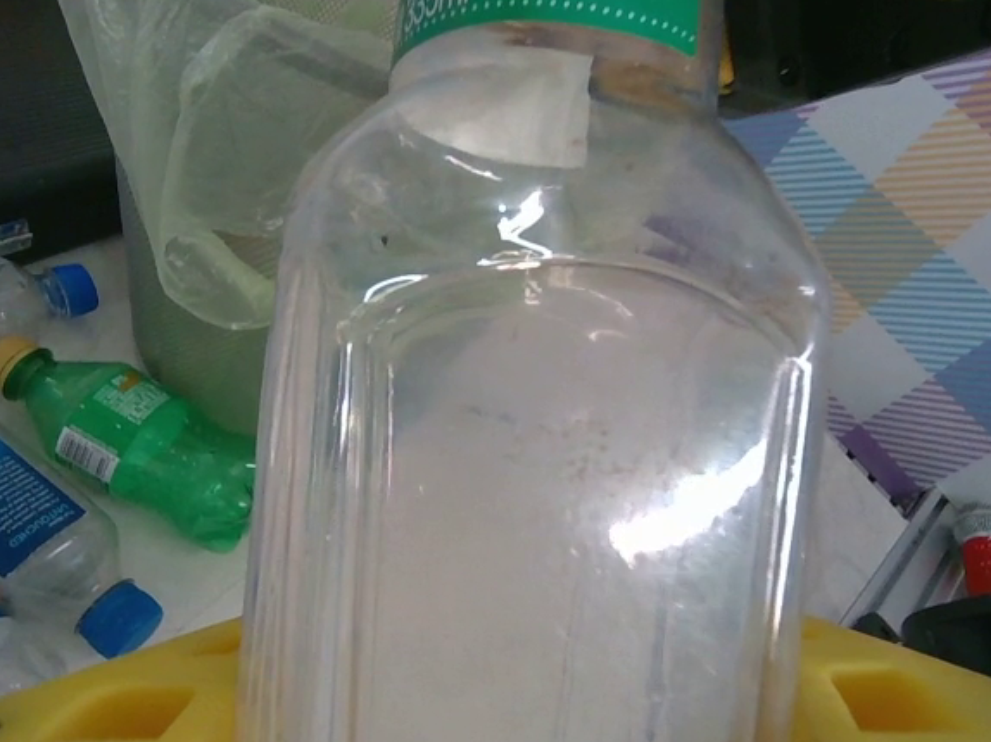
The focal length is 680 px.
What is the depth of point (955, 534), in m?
0.636
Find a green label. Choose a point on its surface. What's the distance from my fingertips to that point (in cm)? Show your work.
Where the fingertips would meet: at (493, 643), depth ≈ 9.3 cm
Green label: at (100, 432), depth ≈ 33.2 cm
Ahead = object depth − fingertip depth = 33.2 − 9.3 = 23.9 cm
Right of the fingertips ≈ -19.1 cm
Down from the fingertips ≈ -1.3 cm
Total distance = √(ahead² + right² + down²) = √(23.9² + (-19.1)² + (-1.3)²) = 30.6 cm
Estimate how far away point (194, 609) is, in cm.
35.4
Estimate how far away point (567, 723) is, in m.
0.057
